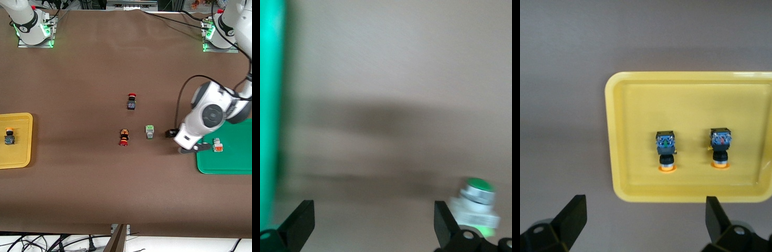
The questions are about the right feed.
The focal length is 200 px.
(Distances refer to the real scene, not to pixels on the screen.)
> What's the as-the-crow-flies distance from the spot at (x=746, y=230) to the spot at (x=633, y=41)? Reply in plain English.
About 13.3 in.
> How far does the yellow tray at (x=645, y=84) lie from the point of view of this shot? Reply in plain English.
15.0 in from the camera.
> which is deeper the spot at (x=708, y=42) or the spot at (x=621, y=191)
Reply in plain English.
I'd go with the spot at (x=621, y=191).
> Give me the difference in range between the spot at (x=700, y=39) and the spot at (x=746, y=230), the first being farther. Reply in plain English.
Something like 9.8 in.
> What is the depth value of the spot at (x=569, y=84)? Reply in plain English.
15.5 in or so.
> Tell me how far into the scene the spot at (x=633, y=41) sits, measured from the camera. Reply in plain English.
14.2 in, roughly.
> Can you tell how far the spot at (x=695, y=65) is from the camera? Reply in plain English.
The spot at (x=695, y=65) sits about 14.3 in away.
